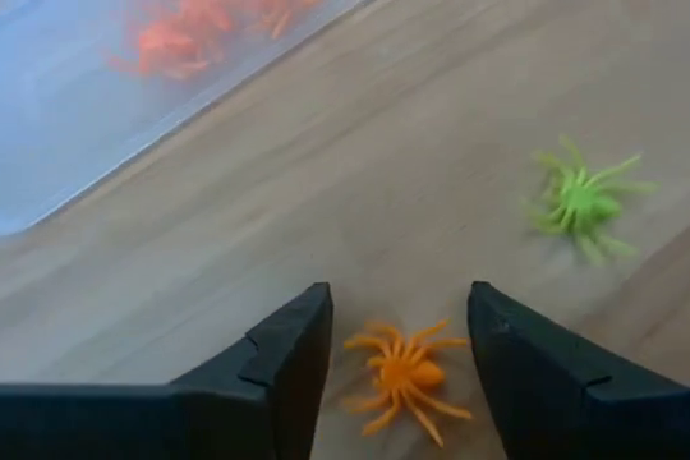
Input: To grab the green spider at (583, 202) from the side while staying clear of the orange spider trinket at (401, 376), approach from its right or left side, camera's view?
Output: Right
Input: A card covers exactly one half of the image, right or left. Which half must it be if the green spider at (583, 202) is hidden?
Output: Right
